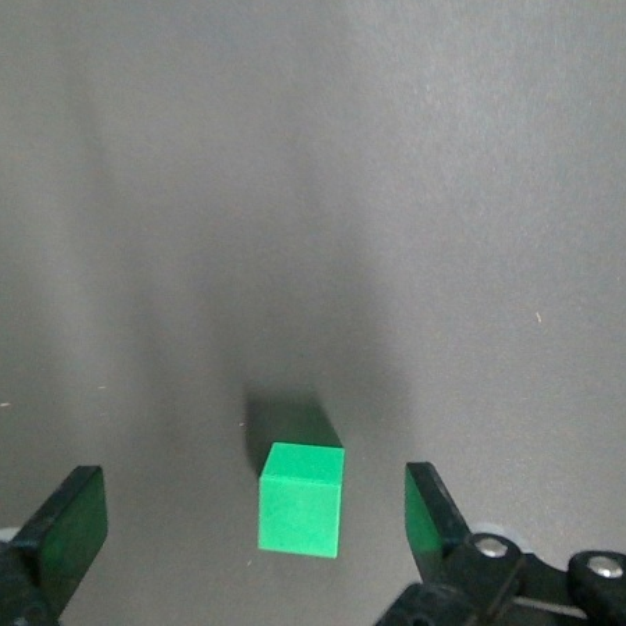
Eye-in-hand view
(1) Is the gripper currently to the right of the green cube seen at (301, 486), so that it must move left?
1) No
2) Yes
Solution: 1
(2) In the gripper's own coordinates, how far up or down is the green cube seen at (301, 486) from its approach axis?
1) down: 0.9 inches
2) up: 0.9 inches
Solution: 1
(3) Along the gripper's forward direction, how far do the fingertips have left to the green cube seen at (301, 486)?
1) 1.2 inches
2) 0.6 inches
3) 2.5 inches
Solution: 3
